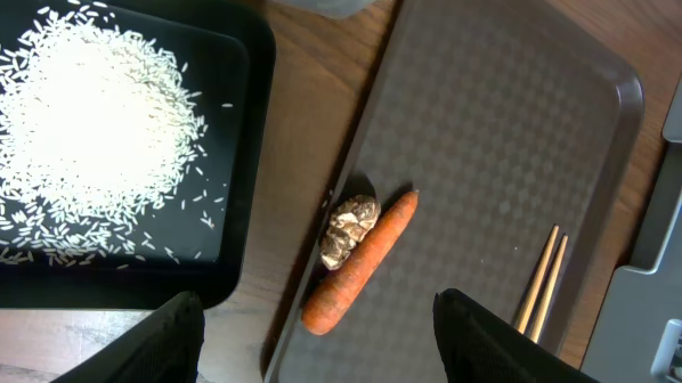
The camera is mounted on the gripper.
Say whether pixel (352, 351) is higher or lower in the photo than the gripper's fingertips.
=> Lower.
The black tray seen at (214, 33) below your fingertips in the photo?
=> No.
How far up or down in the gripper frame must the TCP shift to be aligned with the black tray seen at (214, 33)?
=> 5.1 centimetres up.
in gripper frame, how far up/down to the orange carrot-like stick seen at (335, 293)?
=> 12.1 centimetres down.
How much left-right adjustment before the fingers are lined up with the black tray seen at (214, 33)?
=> 7.0 centimetres left.
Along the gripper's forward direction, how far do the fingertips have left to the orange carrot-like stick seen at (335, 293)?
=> 13.4 centimetres.
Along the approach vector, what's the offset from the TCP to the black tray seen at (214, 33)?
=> 19.3 centimetres.
